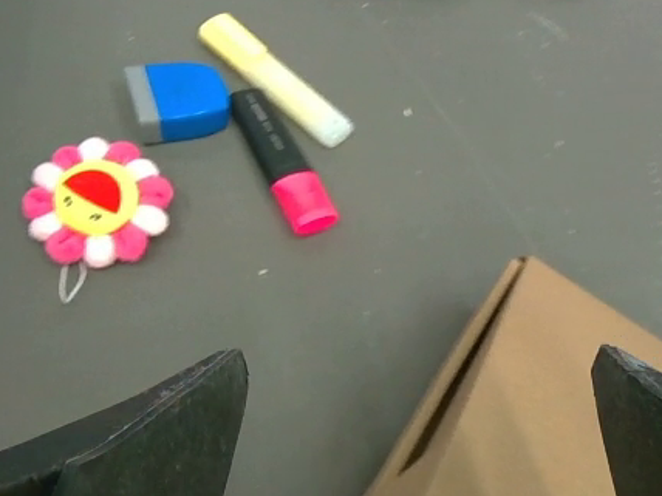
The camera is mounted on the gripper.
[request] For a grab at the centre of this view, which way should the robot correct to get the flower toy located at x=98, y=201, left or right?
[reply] left
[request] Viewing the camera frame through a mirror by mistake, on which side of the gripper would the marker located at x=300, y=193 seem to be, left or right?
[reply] right
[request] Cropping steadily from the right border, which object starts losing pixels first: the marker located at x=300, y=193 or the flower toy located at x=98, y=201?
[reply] the marker
